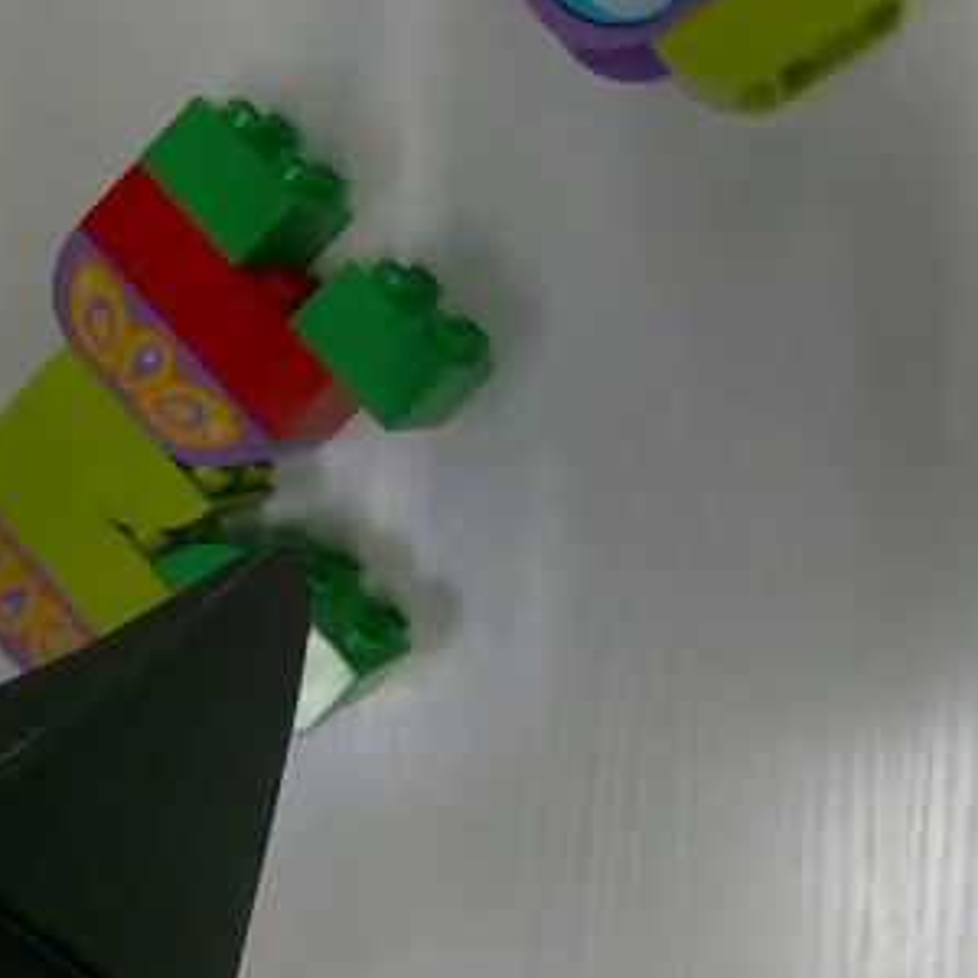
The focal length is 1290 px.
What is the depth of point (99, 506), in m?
0.269
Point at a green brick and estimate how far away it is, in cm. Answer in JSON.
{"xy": [409, 363], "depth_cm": 25.8}
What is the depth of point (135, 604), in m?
0.268
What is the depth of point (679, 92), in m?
0.279
